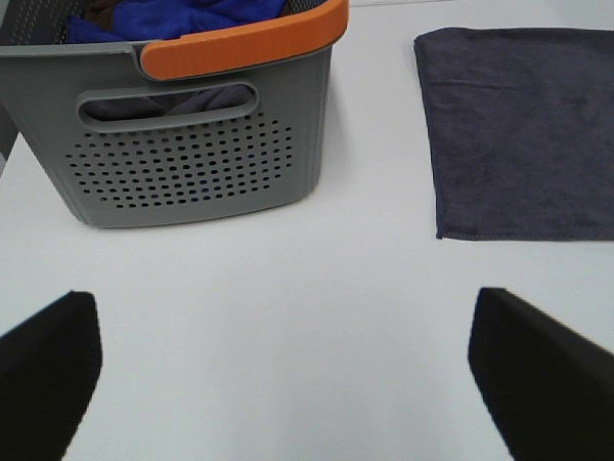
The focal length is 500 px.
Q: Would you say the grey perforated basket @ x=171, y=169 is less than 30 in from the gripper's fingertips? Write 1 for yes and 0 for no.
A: 1
